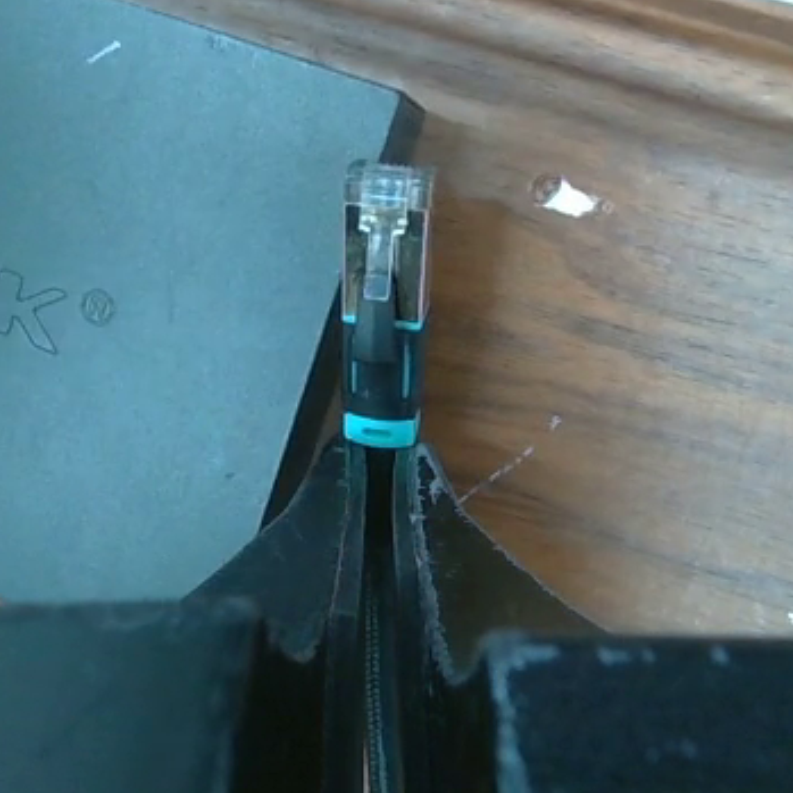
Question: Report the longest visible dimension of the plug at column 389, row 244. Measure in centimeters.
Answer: ~4.2 centimeters

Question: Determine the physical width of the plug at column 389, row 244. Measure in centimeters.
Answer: ~1.1 centimeters

